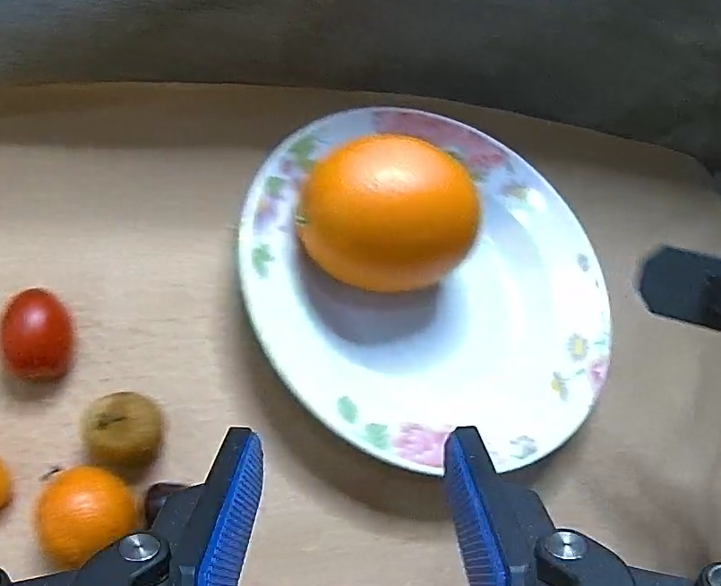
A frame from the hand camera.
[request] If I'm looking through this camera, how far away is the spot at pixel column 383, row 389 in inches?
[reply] About 8.8 inches.
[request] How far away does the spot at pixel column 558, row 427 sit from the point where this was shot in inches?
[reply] About 8.6 inches.
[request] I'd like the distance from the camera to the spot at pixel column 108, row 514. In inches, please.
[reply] About 6.0 inches.
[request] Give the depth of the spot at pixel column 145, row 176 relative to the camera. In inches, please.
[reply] About 9.3 inches.
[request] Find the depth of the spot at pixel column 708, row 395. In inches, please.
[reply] About 11.9 inches.
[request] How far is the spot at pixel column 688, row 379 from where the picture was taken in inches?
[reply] About 11.8 inches.
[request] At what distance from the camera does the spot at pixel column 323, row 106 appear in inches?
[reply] About 10.8 inches.
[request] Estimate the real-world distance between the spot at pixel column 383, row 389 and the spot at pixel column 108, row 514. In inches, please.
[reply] About 4.7 inches.
